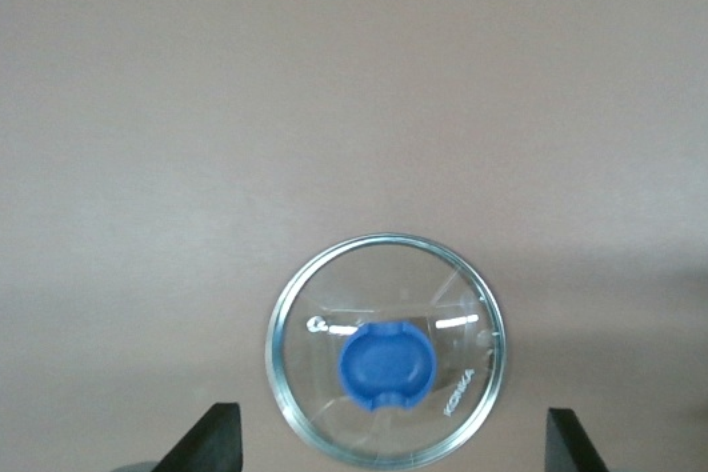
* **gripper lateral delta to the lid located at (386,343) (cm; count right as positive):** -1.6
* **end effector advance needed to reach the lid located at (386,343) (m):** 0.165
